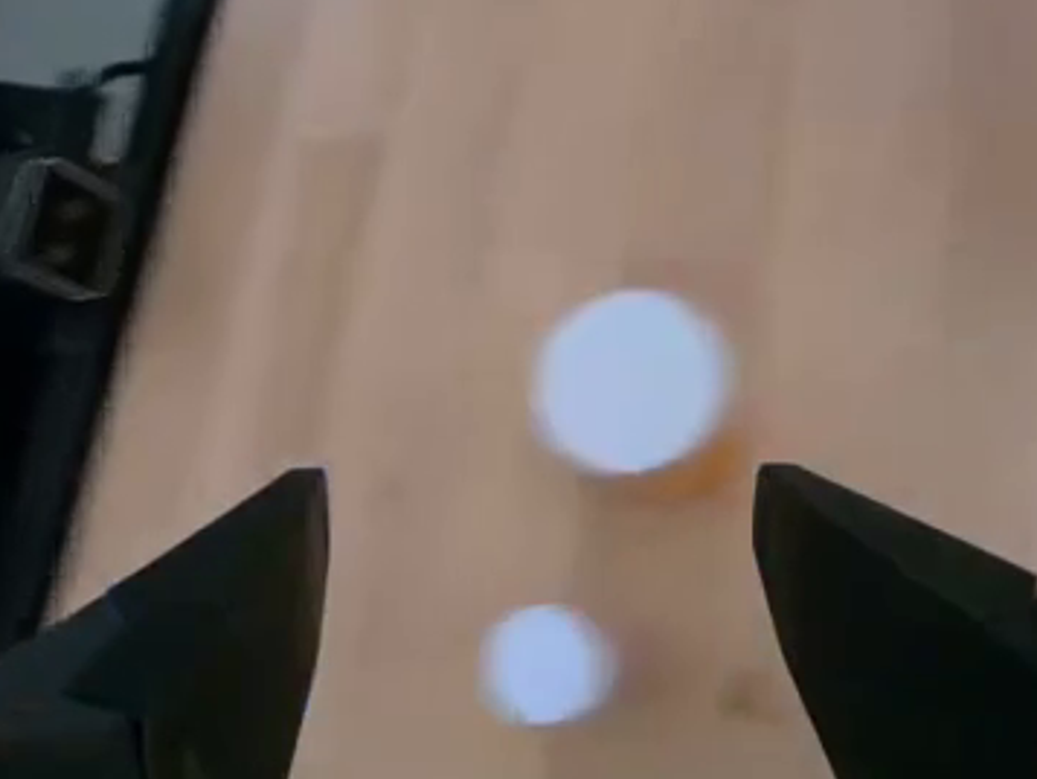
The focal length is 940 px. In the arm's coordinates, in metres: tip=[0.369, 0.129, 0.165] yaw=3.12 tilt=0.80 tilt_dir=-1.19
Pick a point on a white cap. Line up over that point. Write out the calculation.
White cap: pixel (631, 393)
Going straight down, the gripper lands at: (739, 623)
Error right in the picture: about -0.012 m
Error up in the picture: about 0.047 m
Picture right, in the arm's axes = (cos(yaw), sin(yaw)) = (cos(3.12), sin(3.12)) = (-1.000, 0.022)
Picture up, in the arm's axes = (-sin(yaw), cos(yaw)) = (-0.022, -1.000)
Move = error right * picture right + error up * picture up = -0.012 * (-1.000, 0.022) + 0.047 * (-0.022, -1.000) = (0.011, -0.047) m
Goal = tip + move = (0.369, 0.129) + (0.011, -0.047) = (0.380, 0.082) m
Distance to move = sqrt(0.011^2 + (-0.047)^2) = 0.048 m
Lined up before moving (within 0.02 m)? 0.048 >= 0.02, so no
